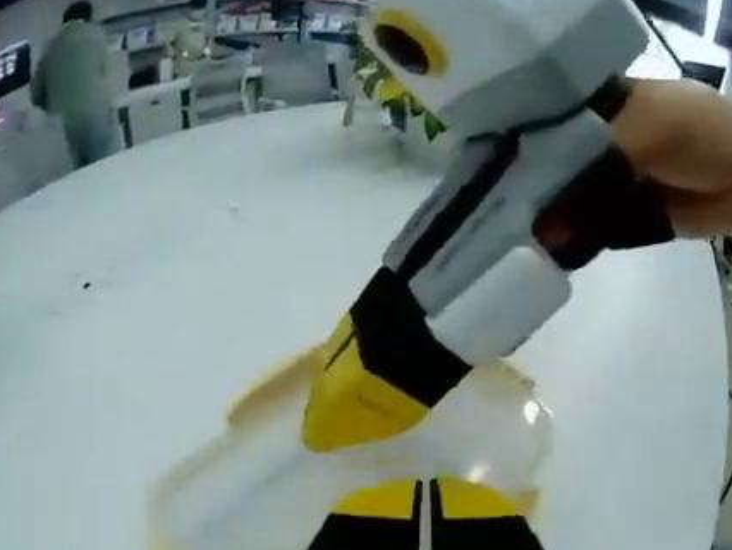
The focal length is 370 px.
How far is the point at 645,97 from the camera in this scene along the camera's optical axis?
6.6cm

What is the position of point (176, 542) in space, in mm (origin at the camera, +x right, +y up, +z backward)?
(-117, -143, -143)

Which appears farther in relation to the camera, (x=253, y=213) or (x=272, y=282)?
(x=253, y=213)

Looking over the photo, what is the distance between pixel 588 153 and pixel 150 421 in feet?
0.903

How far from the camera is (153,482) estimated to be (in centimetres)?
17.1

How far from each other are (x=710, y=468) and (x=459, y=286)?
31.1cm

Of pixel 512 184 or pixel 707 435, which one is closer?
pixel 512 184

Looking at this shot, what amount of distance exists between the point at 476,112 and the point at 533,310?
6.5cm

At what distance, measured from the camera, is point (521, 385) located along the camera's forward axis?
0.246 meters

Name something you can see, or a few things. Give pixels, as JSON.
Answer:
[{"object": "yellow latch", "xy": [265, 392]}]

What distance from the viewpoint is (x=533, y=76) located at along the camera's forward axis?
0.067 metres

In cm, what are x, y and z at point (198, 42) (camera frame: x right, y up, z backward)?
(-196.9, 259.4, -310.9)

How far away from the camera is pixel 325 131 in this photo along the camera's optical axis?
793mm

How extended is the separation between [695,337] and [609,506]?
0.280 m

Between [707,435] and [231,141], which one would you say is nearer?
[707,435]

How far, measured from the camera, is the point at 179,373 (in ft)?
0.793

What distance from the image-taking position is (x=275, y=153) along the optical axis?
2.129 ft

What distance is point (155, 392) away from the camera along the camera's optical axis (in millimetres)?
225
